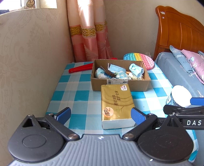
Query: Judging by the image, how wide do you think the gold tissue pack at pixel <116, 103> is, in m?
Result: 0.093 m
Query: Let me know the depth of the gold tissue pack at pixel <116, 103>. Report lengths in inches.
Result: 10.2 in
